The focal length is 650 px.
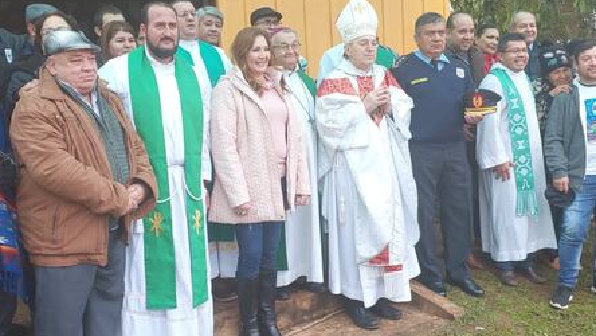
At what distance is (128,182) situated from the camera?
10.1 feet

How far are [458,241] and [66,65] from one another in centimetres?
315

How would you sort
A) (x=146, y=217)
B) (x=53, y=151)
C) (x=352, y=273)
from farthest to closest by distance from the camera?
(x=352, y=273) → (x=146, y=217) → (x=53, y=151)

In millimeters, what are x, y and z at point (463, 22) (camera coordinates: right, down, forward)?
(1324, -1167, 5204)

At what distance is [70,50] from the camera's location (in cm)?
283

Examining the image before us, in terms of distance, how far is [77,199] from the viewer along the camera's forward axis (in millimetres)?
2755

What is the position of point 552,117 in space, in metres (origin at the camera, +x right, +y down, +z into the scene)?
(1.81, -0.36, 4.66)

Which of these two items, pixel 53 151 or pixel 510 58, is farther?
pixel 510 58

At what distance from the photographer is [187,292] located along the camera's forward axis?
3.41 m

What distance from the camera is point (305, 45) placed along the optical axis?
21.6 ft

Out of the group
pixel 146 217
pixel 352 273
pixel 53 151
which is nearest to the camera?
pixel 53 151

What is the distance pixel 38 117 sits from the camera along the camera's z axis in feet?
8.95

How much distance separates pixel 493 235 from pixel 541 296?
571 millimetres

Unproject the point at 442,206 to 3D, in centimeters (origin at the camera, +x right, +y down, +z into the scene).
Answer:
(106, 28, 483)

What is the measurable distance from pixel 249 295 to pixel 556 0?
7045mm

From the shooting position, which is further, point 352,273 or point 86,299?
point 352,273

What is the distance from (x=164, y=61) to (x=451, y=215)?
98.1 inches

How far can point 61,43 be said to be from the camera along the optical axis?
2806 millimetres

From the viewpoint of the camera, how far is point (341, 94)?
13.4ft

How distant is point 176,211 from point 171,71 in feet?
2.42

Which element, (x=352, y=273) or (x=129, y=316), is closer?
(x=129, y=316)

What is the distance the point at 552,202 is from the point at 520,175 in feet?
1.31

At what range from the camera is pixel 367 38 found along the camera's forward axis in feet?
13.5
